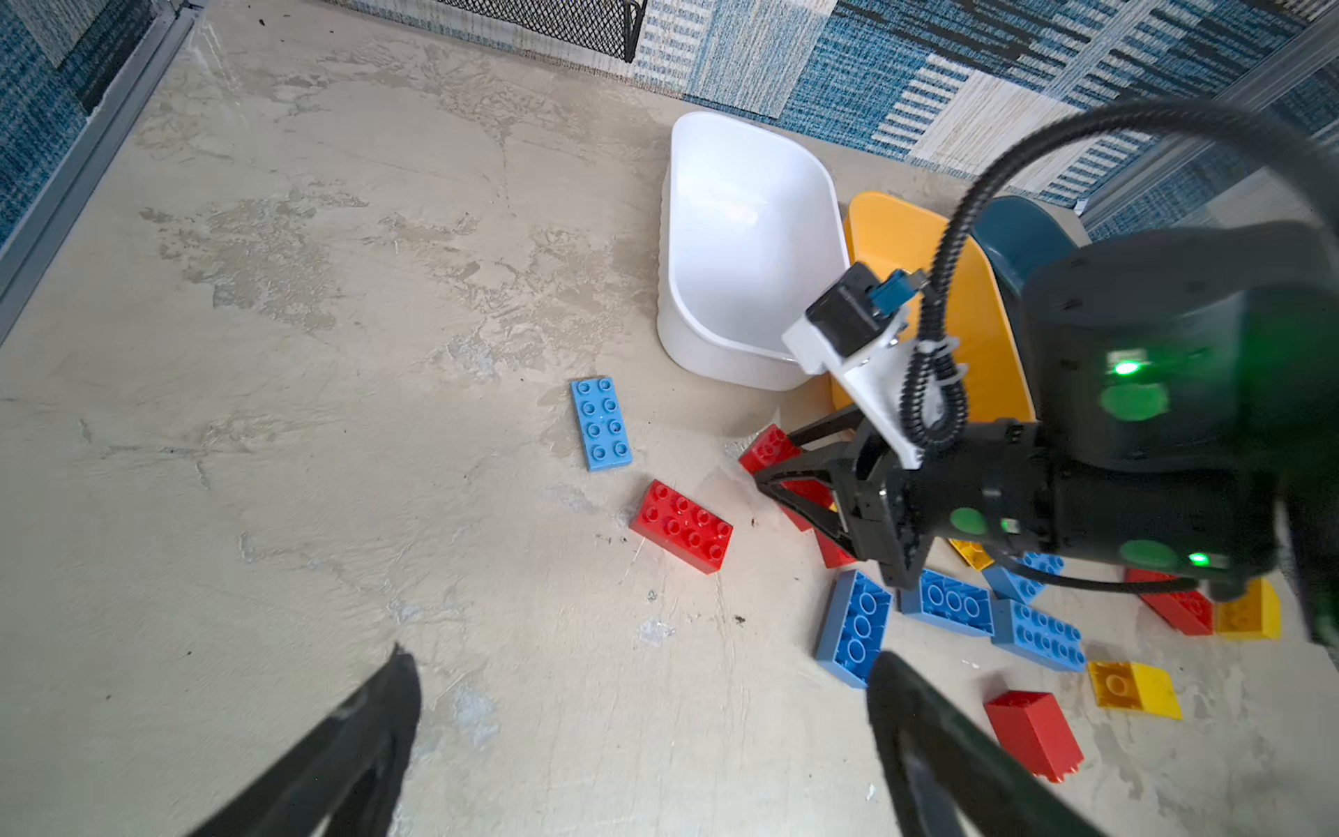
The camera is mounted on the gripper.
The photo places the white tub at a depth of forty-nine centimetres.
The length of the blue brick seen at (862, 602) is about seven centimetres.
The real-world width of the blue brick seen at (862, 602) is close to four centimetres.
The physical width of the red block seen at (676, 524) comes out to three centimetres.
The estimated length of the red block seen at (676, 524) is six centimetres.
